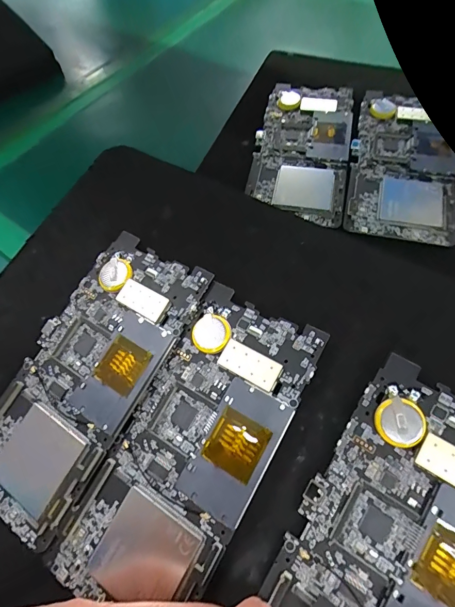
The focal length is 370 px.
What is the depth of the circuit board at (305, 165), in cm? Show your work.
Edges: (329, 87), (314, 224)
Actual span: about 10.7 cm
Span in pixels = sqrt((329 - 314)^2 + (224 - 87)^2) = 138 px
Depth = focal length * actual span / span in pixels = 370 * 10.7 / 138 = 28.7 cm
